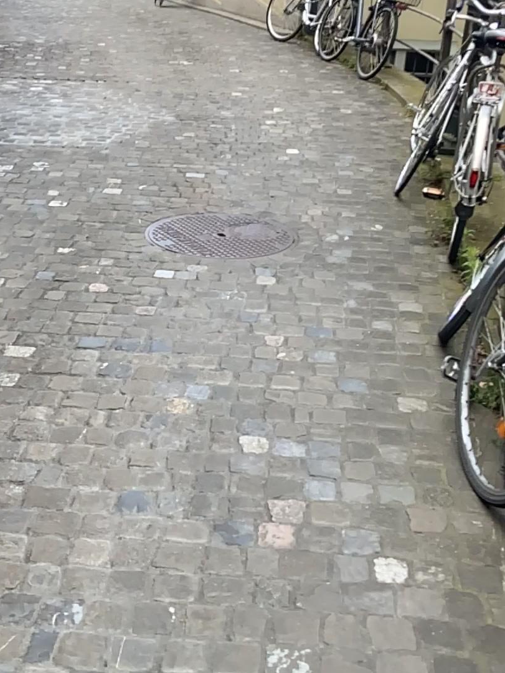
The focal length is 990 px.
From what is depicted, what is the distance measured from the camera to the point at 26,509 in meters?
2.50

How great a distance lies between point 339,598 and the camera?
2251 mm

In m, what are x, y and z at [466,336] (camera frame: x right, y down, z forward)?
(0.62, 0.00, 2.93)

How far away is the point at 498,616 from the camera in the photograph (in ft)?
7.28

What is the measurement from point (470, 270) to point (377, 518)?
1.75 metres

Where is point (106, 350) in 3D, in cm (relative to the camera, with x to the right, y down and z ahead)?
(-49, 5, 335)

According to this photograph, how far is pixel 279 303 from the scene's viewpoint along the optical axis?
3821mm

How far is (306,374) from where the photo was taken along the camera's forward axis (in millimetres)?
3279

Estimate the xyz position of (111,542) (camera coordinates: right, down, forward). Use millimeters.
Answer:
(-337, 486, 2404)

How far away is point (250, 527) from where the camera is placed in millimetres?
2485

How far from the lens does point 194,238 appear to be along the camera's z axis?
177 inches

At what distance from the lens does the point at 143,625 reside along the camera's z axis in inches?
84.3

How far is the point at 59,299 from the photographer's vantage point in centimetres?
373
